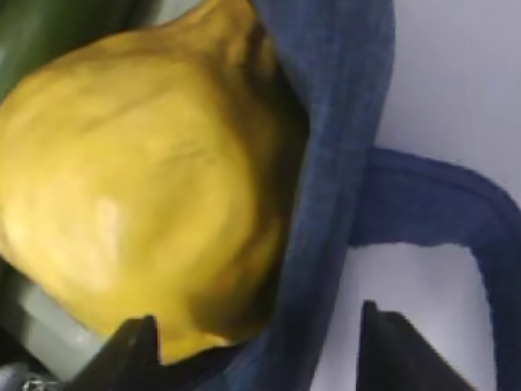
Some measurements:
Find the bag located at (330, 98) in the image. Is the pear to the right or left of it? left
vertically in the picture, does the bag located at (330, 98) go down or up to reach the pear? down
